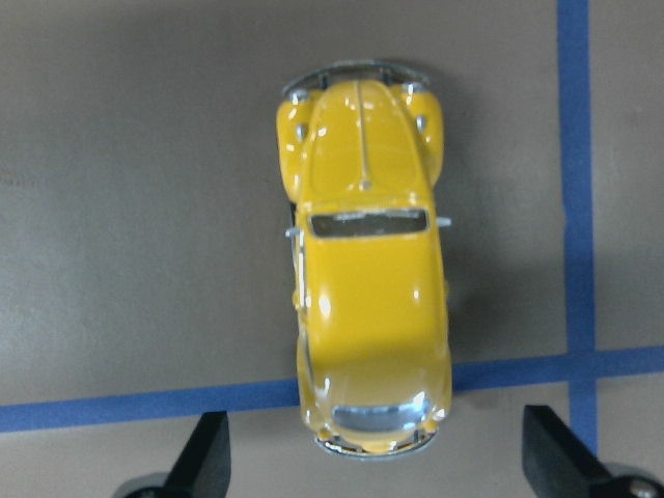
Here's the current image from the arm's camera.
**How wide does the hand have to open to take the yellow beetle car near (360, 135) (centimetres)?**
4.2 cm

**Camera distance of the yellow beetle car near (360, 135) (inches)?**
5.1 in

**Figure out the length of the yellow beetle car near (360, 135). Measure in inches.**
4.9 in

